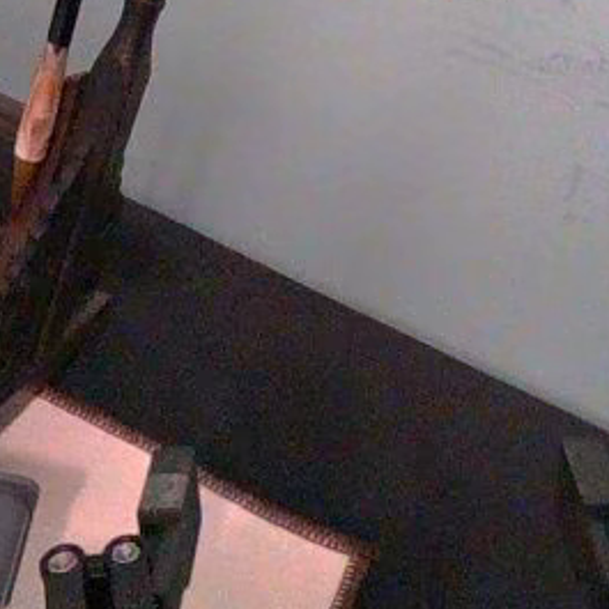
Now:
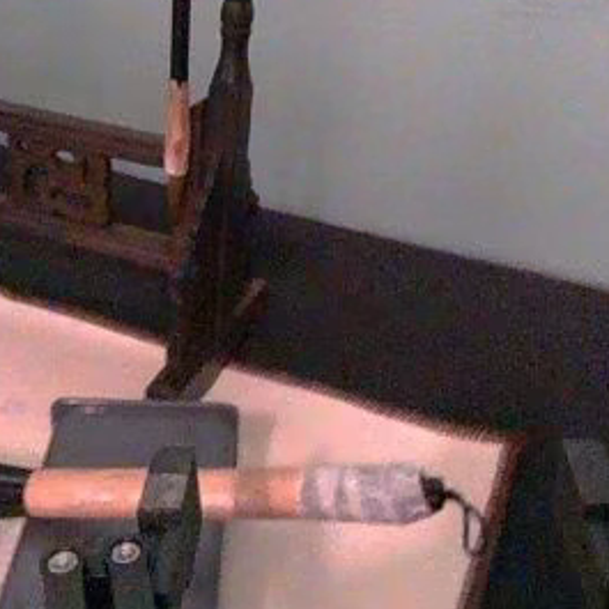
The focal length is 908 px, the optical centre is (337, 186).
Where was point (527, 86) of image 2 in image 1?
[454, 134]
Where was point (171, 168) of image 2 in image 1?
[23, 149]
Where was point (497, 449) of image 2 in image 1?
[342, 561]
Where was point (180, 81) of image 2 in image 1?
[59, 45]
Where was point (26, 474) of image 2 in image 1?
out of view
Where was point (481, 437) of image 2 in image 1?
[326, 543]
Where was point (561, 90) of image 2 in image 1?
[490, 149]
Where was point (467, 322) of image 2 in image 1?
[330, 385]
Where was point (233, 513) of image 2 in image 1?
out of view
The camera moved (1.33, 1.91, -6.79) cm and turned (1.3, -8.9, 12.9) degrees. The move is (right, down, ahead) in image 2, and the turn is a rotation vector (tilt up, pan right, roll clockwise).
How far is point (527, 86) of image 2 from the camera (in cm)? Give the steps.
Match in image 1: (454, 134)
Lens distortion: small
Corrected for the turn = (454, 134) rotated by (-1.3, 8.9, -12.9) degrees = (587, 111)
Parallax in x = 587 − 527 = 60 px
Pixels from centre = 587 − 337 = 250 px
Depth = (focal length × move right − pixels from centre × move ahead) ÷ parallax = (908 × 1.33 − 250 × (-6.79)) ÷ 60 = (1207.64 − (-1697.5)) ÷ 60 = 2905.14 ÷ 60 = 48.4 cm
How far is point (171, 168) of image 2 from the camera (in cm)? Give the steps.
Match in image 1: (23, 149)
Lens distortion: small
Corrected for the turn = (23, 149) rotated by (-1.3, 8.9, -12.9) degrees = (175, 223)
Parallax in y = 223 − 168 = 55 px
Pixels from centre = 223 − 186 = 37 px
Depth = (focal length × move down − pixels from centre × move ahead) ÷ parallax = (908 × 1.91 − 37 × (-6.79)) ÷ 55 = (1734.28 − (-251.23)) ÷ 55 = 1985.51 ÷ 55 = 36.1 cm
